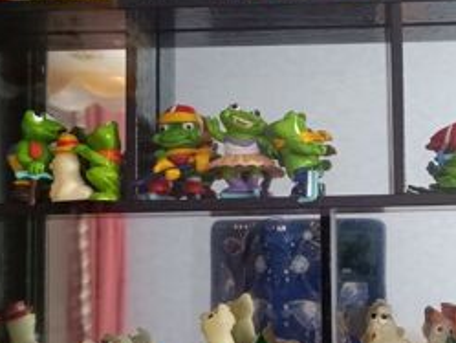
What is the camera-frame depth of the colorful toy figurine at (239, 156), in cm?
34.8
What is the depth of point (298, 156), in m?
0.327
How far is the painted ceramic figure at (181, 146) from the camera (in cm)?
34.0
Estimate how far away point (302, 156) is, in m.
0.327
